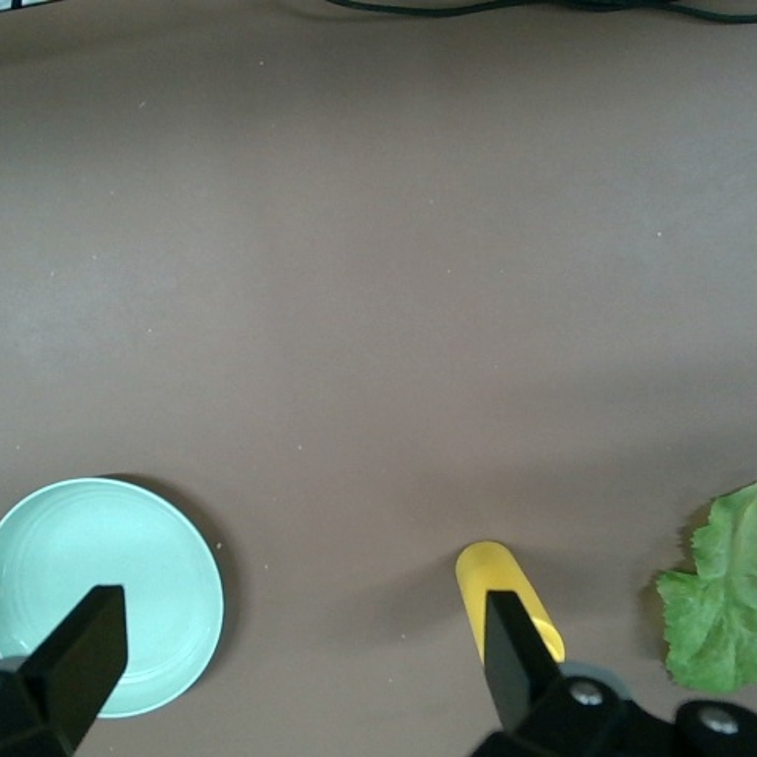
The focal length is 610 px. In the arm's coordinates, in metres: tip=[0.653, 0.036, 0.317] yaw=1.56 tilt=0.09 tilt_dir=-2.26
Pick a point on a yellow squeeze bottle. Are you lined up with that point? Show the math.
Yellow squeeze bottle: pixel (484, 566)
Going straight down, the gripper lands at: (360, 431)
Gap right in the image ≈ 0.091 m
Gap up in the image ≈ -0.092 m
Image right, in the arm's axes = (cos(yaw), sin(yaw)) = (cos(1.56), sin(1.56)) = (0.011, 1.000)
Image up, in the arm's axes = (-sin(yaw), cos(yaw)) = (-1.000, 0.011)
Move = gap right · image right + gap up · image up = 0.091 · (0.011, 1.000) + (-0.092) · (-1.000, 0.011) = (0.093, 0.090) m
Goal = tip + move = (0.653, 0.036) + (0.093, 0.090) = (0.746, 0.126) m
Length of the move = √(0.093² + 0.090²) = 0.129 m
Lined up (within 0.02 m)? 0.129 ≥ 0.02, so no
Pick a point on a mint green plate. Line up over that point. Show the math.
Mint green plate: pixel (79, 535)
Going straight down, the gripper lands at: (360, 431)
Gap right in the image ≈ -0.229 m
Gap up in the image ≈ -0.083 m
Image right, in the arm's axes = (cos(yaw), sin(yaw)) = (cos(1.56), sin(1.56)) = (0.011, 1.000)
Image up, in the arm's axes = (-sin(yaw), cos(yaw)) = (-1.000, 0.011)
Move = gap right · image right + gap up · image up = -0.229 · (0.011, 1.000) + (-0.083) · (-1.000, 0.011) = (0.080, -0.230) m
Goal = tip + move = (0.653, 0.036) + (0.080, -0.230) = (0.733, -0.194) m
Length of the move = √(0.080² + (-0.230)²) = 0.244 m
Lined up already (within 0.02 m)? 0.244 ≥ 0.02, so no
